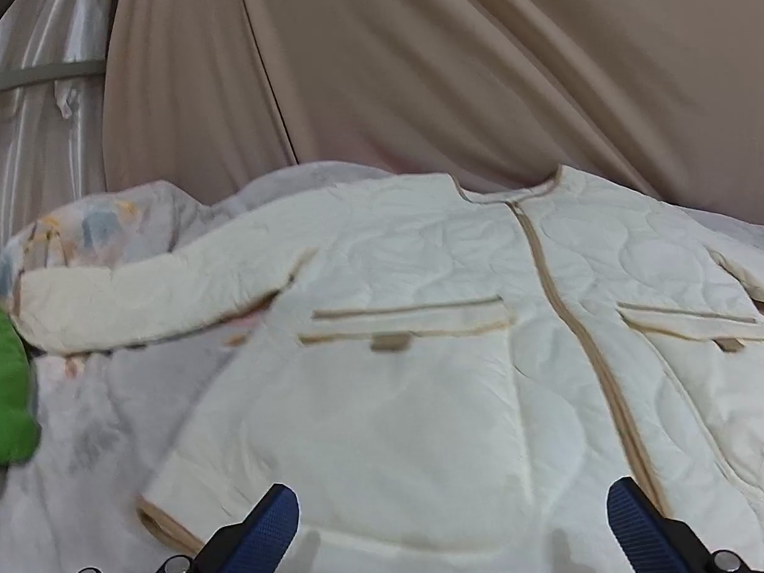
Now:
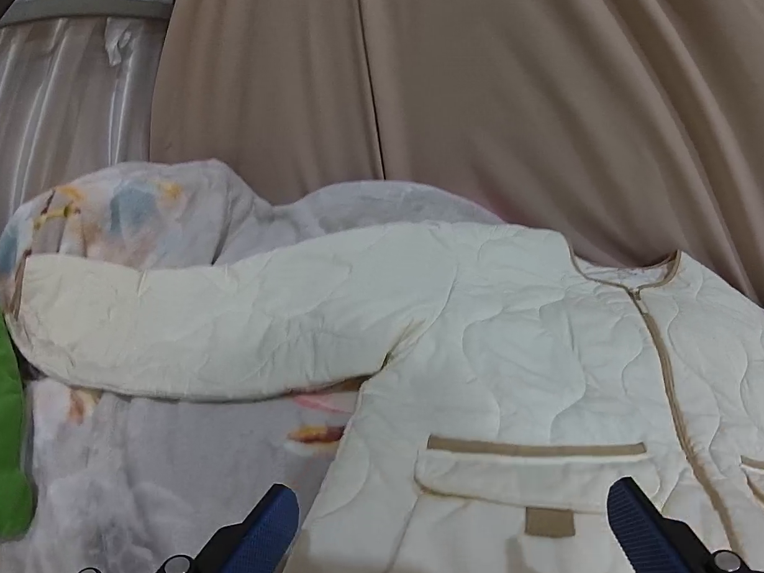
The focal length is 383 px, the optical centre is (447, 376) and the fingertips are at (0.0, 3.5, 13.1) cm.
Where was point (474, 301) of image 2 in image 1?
[361, 230]
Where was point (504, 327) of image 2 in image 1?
[383, 240]
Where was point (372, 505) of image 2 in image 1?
[265, 355]
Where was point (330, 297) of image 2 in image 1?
[252, 250]
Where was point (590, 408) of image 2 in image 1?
[450, 279]
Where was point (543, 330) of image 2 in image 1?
[418, 238]
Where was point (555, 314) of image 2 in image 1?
[432, 227]
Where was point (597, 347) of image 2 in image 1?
[466, 241]
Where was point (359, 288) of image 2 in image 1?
[272, 239]
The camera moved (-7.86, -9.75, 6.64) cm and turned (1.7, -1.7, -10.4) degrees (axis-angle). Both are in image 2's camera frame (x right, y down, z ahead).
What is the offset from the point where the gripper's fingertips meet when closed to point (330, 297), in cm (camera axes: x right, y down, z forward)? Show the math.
In image 1: (252, 250)
Lens distortion: too large to triangulate
Depth by eye ≈ 32.6 cm
Right of the camera ≈ -10.4 cm
Down from the camera ≈ -7.0 cm
Offset = (right, down, depth) − fingertips = (-10.4, -7.0, 32.6) − (0.0, 3.5, 13.1) = (-10.4, -10.5, 19.5) cm
Between the fingers? no
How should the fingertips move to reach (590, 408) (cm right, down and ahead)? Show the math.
In image 1: (450, 279)
Lens distortion: small
Without the rotation = (450, 279) rotated by (-1.7, 1.7, 10.4) degrees = (478, 294)
Disparity in y = 294 − 408 = -114 px
Pixels from centre = 294 − 376 = -82 px
Depth = (focal length × move down − pixels from centre × move ahead) ÷ disparity = (383 × (-9.75) − (-82) × 6.64) ÷ (-114) = (-3734.25 − (-544.48)) ÷ (-114) = -3189.77 ÷ (-114) = 28.0 cm
Right of the camera ≈ 11.0 cm
Down from the camera ≈ 2.5 cm
Offset = (right, down, depth) − fingertips = (11.0, 2.5, 28.0) − (0.0, 3.5, 13.1) = (11.0, -1.0, 14.9) cm
Between the fingers? no
